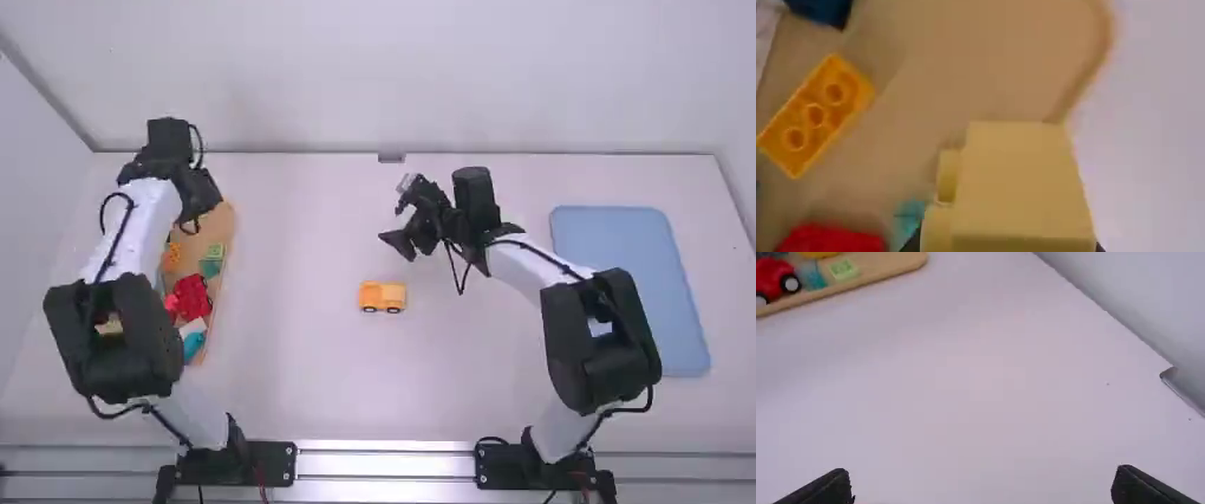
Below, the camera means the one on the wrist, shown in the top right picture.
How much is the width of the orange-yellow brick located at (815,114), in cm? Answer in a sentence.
A grasp on the orange-yellow brick located at (815,114) requires a jaw opening of about 3.2 cm.
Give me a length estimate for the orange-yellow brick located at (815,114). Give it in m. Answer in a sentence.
The estimate for the length of the orange-yellow brick located at (815,114) is 0.067 m.
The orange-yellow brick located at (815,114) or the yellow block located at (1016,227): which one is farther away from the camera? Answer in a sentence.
Between the orange-yellow brick located at (815,114) and the yellow block located at (1016,227), the more distant from the lens is the orange-yellow brick.
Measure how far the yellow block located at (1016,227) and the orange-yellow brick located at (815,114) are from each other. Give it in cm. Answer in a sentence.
Taking depth into account, the yellow block located at (1016,227) and the orange-yellow brick located at (815,114) are 20.2 cm apart.
